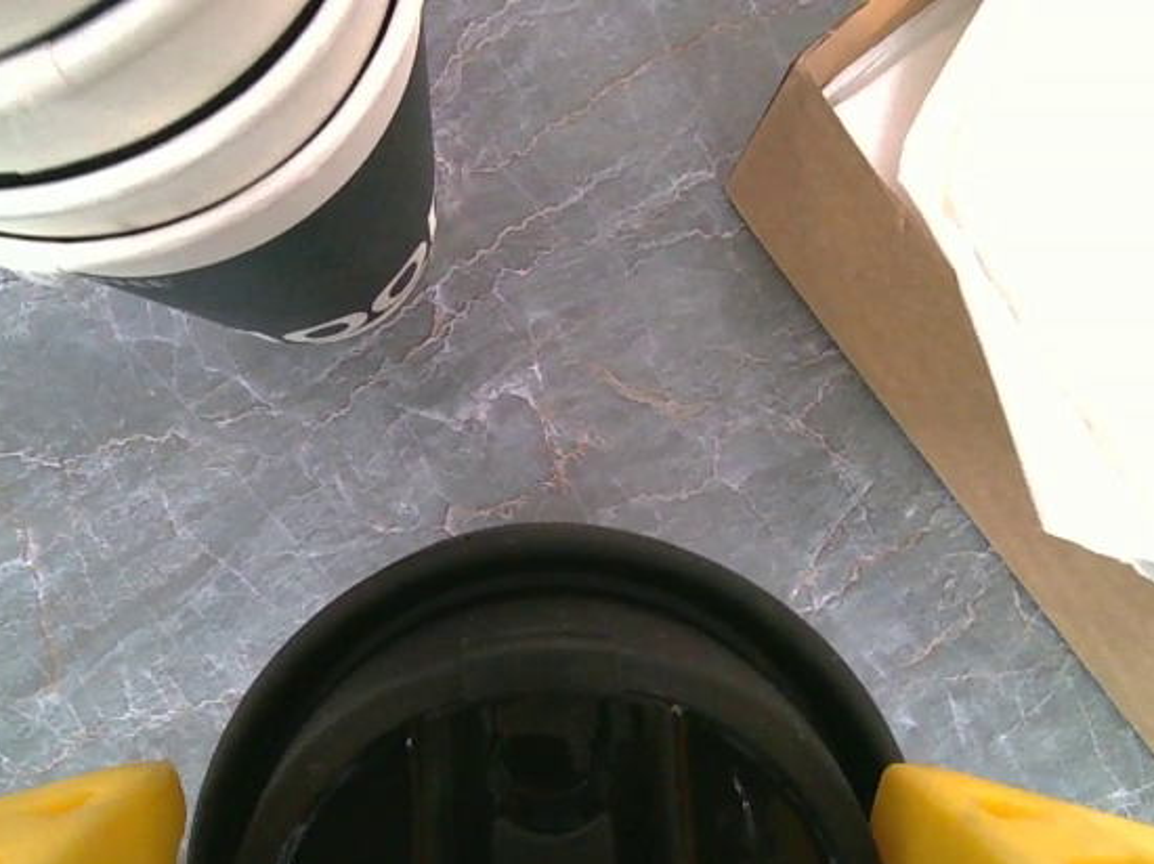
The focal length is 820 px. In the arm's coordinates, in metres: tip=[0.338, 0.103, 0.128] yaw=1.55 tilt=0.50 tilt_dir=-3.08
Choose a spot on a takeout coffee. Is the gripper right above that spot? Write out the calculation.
Takeout coffee: at (542, 695)
Where the gripper would land: (532, 804)
Error right in the image ≈ 0.002 m
Error up in the image ≈ 0.015 m
Image right, in the arm's axes = (cos(yaw), sin(yaw)) = (cos(1.55), sin(1.55)) = (0.021, 1.000)
Image up, in the arm's axes = (-sin(yaw), cos(yaw)) = (-1.000, 0.021)
Move = error right × image right + error up × image up = 0.002 × (0.021, 1.000) + 0.015 × (-1.000, 0.021) = (-0.015, 0.002) m
Target = tip + move = (0.338, 0.103) + (-0.015, 0.002) = (0.323, 0.105) m
Distance to move = √((-0.015)² + 0.002²) = 0.015 m
Lined up (within 0.02 m)? 0.015 < 0.02, so yes
